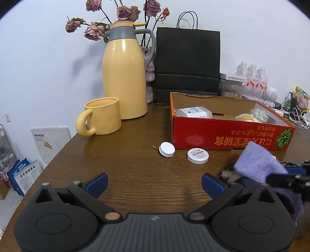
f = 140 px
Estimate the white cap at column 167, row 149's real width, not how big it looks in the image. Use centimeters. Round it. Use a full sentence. The breadth of the white cap at column 167, row 149 is about 3 cm.
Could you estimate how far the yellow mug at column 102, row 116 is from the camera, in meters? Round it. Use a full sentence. The yellow mug at column 102, row 116 appears at a camera distance of 0.32 m.
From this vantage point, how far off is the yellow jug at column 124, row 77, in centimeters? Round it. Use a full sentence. The distance between the lens and the yellow jug at column 124, row 77 is 37 cm.
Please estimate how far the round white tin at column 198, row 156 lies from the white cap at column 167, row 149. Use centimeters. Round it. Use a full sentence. The actual distance between the round white tin at column 198, row 156 and the white cap at column 167, row 149 is close to 6 cm.
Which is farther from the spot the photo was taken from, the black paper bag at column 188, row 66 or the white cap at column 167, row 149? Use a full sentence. Checking the black paper bag at column 188, row 66 against the white cap at column 167, row 149, the farther from the camera turns out to be the black paper bag.
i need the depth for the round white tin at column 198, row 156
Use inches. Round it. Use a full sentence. Relative to the camera, the round white tin at column 198, row 156 sits at a depth of 10 in.
